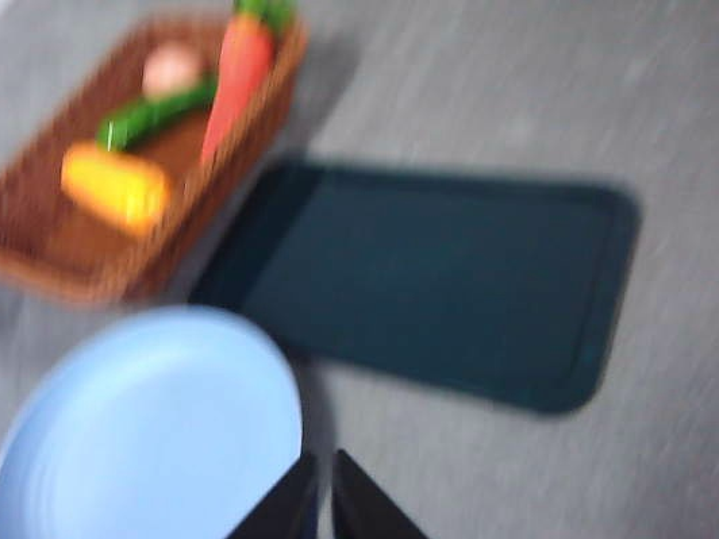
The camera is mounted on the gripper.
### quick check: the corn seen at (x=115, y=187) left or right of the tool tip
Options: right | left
left

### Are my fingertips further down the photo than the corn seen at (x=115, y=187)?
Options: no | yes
yes

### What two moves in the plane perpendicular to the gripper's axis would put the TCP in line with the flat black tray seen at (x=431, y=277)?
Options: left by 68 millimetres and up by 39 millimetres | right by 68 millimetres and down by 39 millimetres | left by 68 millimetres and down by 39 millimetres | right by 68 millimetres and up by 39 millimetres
right by 68 millimetres and down by 39 millimetres

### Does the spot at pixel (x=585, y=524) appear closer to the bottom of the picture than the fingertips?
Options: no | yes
yes

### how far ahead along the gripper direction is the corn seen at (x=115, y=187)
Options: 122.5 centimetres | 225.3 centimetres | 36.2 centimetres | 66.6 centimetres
36.2 centimetres

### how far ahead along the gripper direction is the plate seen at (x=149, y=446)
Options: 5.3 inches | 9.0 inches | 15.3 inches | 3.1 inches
9.0 inches

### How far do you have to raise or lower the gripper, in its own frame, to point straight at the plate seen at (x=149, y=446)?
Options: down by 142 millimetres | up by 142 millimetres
down by 142 millimetres

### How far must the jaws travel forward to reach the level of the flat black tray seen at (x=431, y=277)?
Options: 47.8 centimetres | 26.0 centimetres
26.0 centimetres

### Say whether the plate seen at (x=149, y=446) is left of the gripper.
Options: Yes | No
Yes

